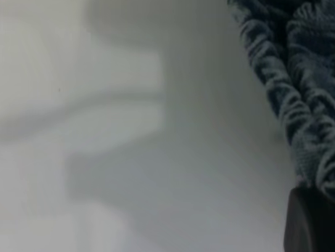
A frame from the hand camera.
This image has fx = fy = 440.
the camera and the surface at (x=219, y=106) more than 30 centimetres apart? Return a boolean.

false

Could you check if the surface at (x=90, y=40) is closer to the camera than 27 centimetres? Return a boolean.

true

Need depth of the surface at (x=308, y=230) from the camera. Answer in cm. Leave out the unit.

10

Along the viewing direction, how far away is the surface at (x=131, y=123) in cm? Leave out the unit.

20

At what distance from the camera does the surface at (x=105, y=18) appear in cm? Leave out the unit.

20

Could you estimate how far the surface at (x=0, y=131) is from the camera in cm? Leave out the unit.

20

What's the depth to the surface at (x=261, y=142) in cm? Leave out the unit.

20

